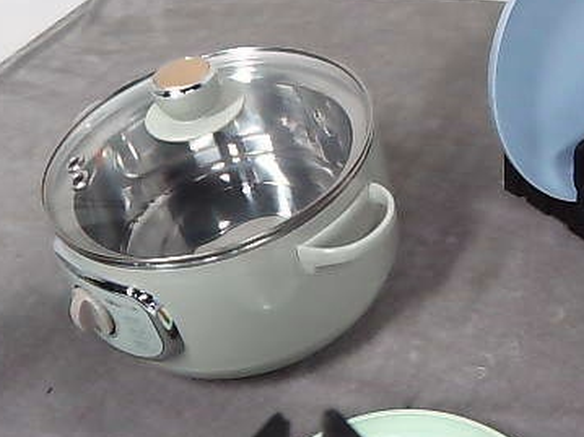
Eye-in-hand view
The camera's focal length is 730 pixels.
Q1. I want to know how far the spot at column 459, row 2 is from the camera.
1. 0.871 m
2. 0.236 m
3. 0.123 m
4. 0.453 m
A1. 1. 0.871 m

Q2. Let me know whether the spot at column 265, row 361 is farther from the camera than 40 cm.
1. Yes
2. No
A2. 1. Yes

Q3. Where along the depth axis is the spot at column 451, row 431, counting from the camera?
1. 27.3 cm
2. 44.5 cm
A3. 2. 44.5 cm

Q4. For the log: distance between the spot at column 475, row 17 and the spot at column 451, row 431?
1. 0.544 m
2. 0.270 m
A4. 1. 0.544 m

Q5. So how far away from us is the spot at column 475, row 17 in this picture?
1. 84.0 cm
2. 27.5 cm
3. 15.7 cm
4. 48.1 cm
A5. 1. 84.0 cm

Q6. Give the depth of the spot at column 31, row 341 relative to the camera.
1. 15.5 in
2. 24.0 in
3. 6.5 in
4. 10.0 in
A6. 2. 24.0 in

